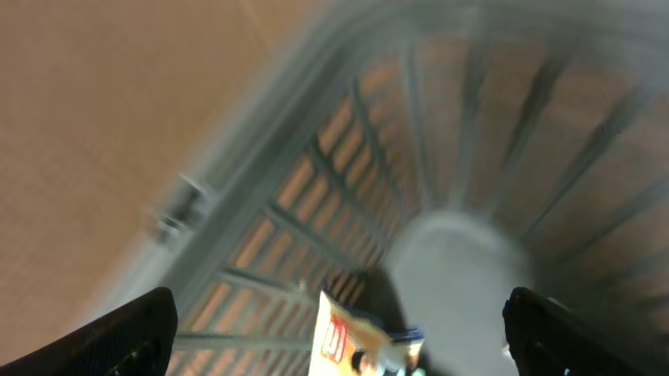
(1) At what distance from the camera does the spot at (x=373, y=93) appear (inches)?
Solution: 7.6
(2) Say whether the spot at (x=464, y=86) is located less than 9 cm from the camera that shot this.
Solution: no
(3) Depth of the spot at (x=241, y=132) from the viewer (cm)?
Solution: 14.0
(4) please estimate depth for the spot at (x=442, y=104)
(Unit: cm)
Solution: 21.7
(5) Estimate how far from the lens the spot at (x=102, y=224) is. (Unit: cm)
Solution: 25.7
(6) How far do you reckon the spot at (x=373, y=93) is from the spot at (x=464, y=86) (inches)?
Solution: 2.2
